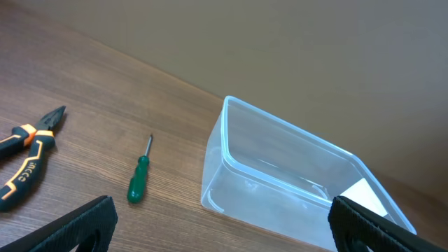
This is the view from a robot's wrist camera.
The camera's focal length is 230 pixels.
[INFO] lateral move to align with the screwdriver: 104 millimetres to the left
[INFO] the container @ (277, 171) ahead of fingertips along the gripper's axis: 292 millimetres
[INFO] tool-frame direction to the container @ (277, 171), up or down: down
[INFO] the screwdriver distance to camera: 271 millimetres
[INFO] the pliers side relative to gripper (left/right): left
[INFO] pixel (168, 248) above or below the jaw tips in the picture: below
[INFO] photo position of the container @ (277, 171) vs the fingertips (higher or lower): higher
